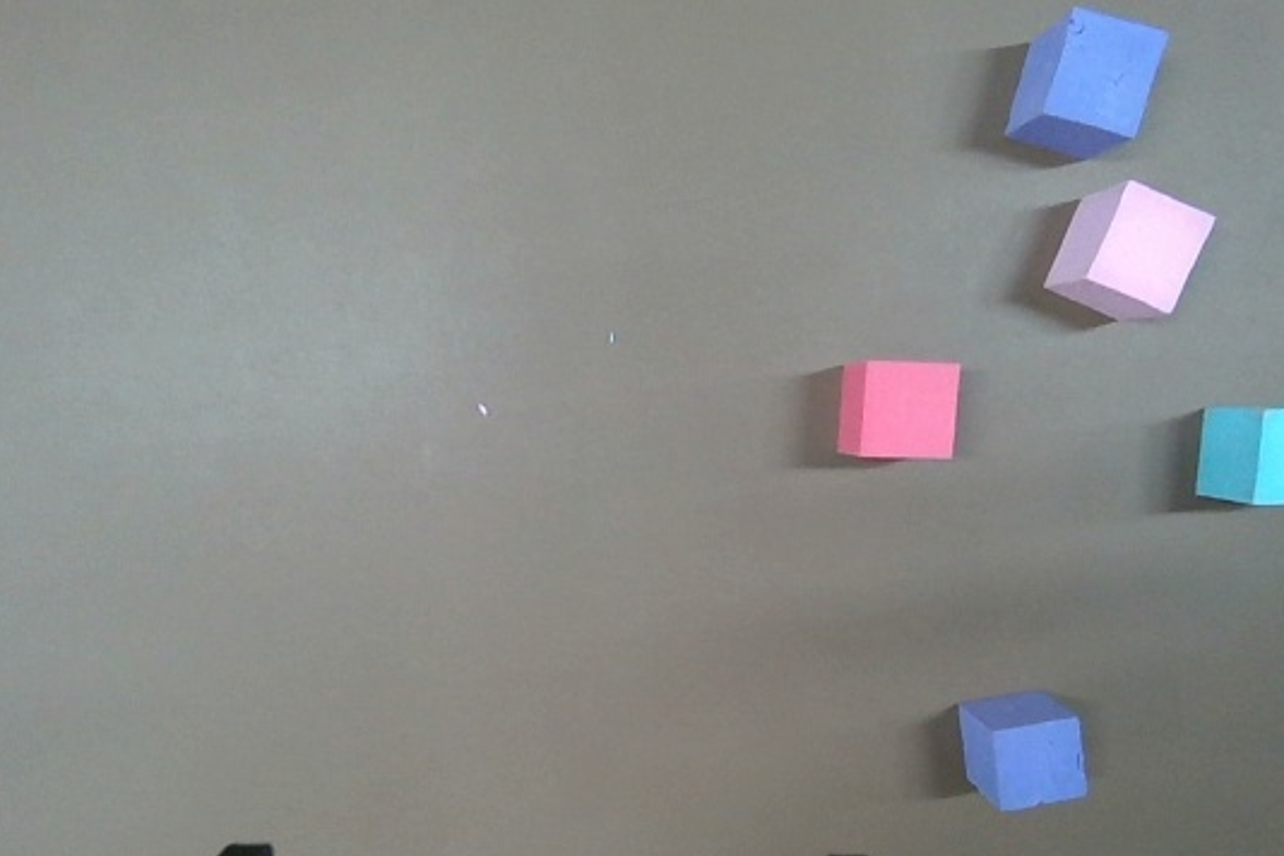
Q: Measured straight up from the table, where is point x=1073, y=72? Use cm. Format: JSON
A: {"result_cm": 5.8}
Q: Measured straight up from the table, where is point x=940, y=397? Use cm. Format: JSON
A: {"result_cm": 6.0}
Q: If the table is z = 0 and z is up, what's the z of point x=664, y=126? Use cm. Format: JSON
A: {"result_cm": 0.0}
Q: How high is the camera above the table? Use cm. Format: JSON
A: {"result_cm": 64.9}
